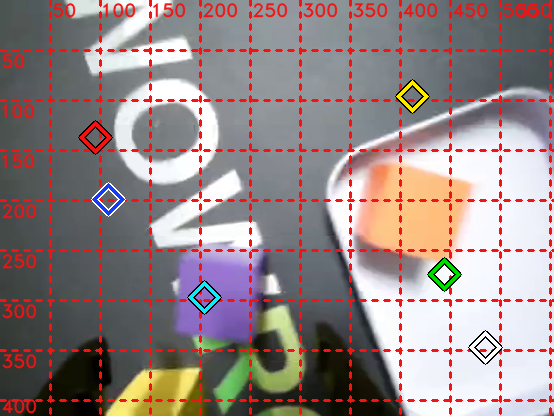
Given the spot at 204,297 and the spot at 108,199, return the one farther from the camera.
the spot at 108,199
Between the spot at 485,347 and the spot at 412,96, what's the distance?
9.4 cm
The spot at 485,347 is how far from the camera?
10.9 cm
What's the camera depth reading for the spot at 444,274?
10.8 cm
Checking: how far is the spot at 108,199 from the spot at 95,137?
2.3 cm
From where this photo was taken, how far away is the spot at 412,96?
10.4 cm
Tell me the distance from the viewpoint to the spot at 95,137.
11.2 cm
